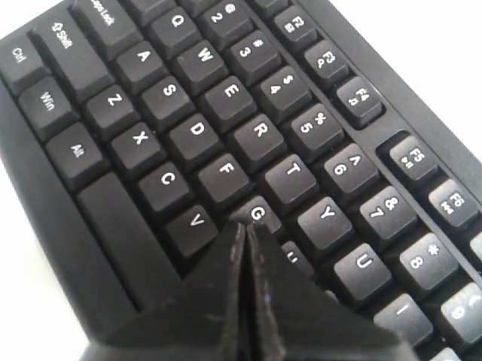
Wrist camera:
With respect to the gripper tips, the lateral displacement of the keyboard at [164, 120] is 2.9 cm to the left.
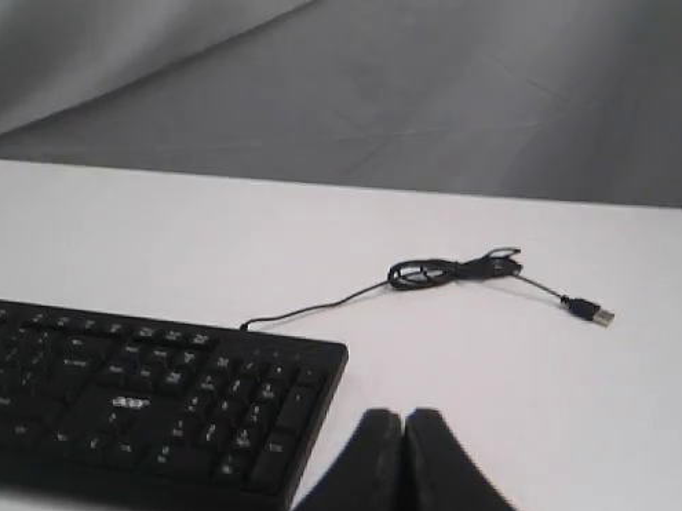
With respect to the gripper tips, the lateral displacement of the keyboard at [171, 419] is 12.8 cm to the left.
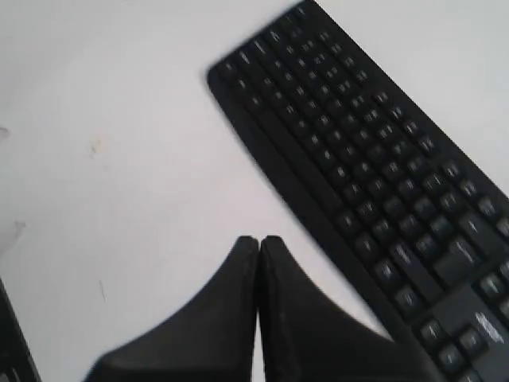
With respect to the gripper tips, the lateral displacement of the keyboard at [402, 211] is 12.1 cm to the right.
